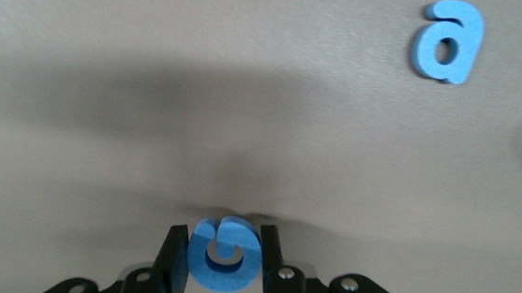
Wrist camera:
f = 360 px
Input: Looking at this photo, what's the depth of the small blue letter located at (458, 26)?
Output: The small blue letter located at (458, 26) sits about 14.8 cm away.
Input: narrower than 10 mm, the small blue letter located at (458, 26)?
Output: no
